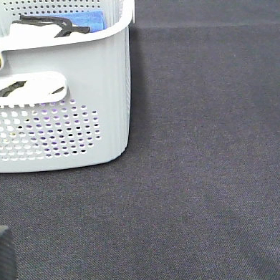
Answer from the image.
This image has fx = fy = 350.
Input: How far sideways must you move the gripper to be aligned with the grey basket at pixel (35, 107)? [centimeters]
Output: left by 11.8
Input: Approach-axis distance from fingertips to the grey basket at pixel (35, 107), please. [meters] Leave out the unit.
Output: 0.255
